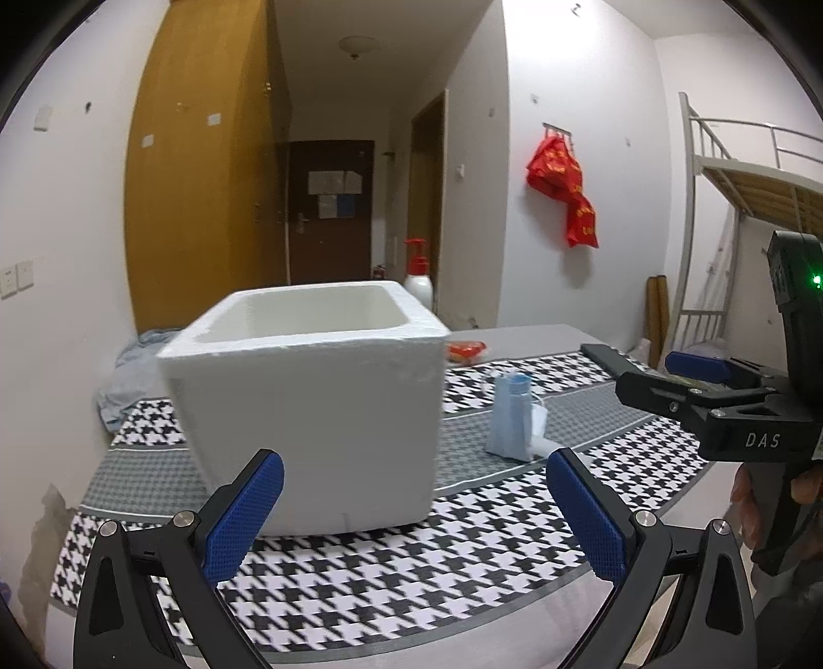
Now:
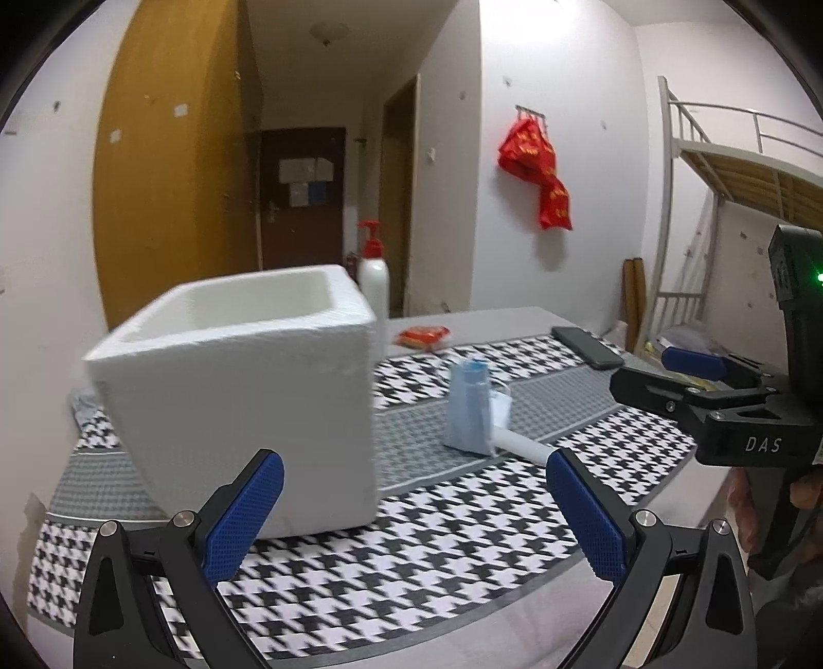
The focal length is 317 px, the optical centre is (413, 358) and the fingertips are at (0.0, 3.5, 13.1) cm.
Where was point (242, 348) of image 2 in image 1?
[333, 354]
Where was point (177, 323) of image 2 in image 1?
[238, 328]
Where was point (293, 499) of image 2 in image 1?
[356, 496]
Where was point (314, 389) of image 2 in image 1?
[393, 393]
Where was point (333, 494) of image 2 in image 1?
[394, 492]
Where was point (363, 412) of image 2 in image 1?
[433, 417]
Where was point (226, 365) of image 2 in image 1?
[314, 368]
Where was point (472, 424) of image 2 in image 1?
[515, 432]
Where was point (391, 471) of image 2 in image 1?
[439, 474]
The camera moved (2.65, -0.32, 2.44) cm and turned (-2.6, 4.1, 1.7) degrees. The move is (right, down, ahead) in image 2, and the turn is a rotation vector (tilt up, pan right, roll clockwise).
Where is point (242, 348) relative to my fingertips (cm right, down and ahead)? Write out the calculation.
Match in image 1: (333, 354)
Lens distortion: too large to triangulate
Depth by eye: about 13.4 cm
Right of the camera: about -8.1 cm
Down from the camera: about -0.4 cm
Offset = (right, down, depth) - fingertips = (-8.1, -0.4, 13.4) - (0.0, 3.5, 13.1) = (-8.1, -3.9, 0.3) cm
Between the fingers? no
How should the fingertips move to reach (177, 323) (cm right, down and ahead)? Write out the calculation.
Match in image 1: (238, 328)
Lens distortion: too large to triangulate
Depth by eye: about 21.8 cm
Right of the camera: about -20.6 cm
Down from the camera: about -3.0 cm
Offset = (right, down, depth) - fingertips = (-20.6, -3.0, 21.8) - (0.0, 3.5, 13.1) = (-20.6, -6.5, 8.7) cm
Between the fingers? no
